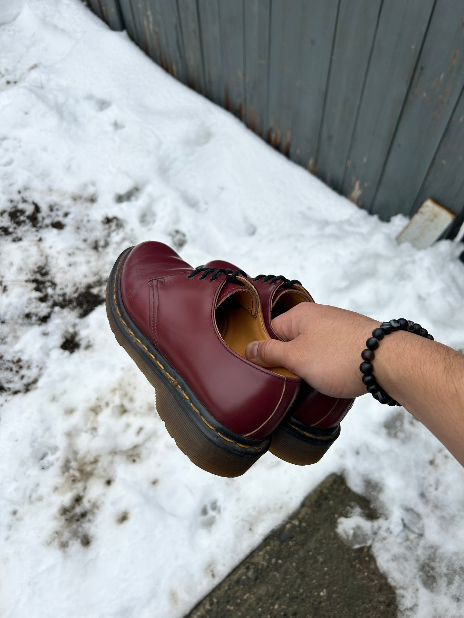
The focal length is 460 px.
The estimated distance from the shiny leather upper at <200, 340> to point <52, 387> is 0.249m.
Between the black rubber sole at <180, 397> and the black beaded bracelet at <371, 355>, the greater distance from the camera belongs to the black rubber sole.
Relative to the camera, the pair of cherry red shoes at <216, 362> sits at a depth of 0.449m.
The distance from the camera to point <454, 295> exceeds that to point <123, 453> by 0.121m.
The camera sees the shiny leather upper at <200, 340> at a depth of 0.467m.
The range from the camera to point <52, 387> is 0.598m.
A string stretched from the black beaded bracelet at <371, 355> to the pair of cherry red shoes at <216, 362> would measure 0.148m.
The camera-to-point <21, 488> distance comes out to 0.536m.
